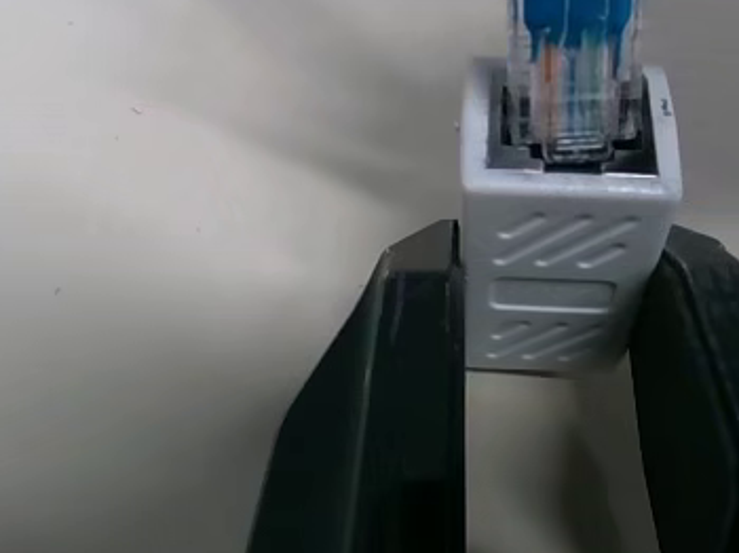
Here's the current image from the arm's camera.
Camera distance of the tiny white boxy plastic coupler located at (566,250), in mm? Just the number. 82
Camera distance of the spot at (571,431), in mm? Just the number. 97
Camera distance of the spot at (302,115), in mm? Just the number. 131
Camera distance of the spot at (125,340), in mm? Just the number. 108
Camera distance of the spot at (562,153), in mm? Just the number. 78
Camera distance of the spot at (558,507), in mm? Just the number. 93
